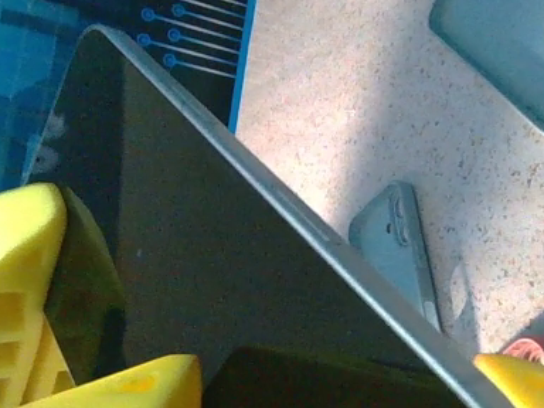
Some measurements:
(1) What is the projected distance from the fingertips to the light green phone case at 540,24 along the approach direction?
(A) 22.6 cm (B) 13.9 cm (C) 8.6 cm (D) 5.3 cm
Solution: A
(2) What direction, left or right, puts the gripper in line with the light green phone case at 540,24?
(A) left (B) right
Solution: B
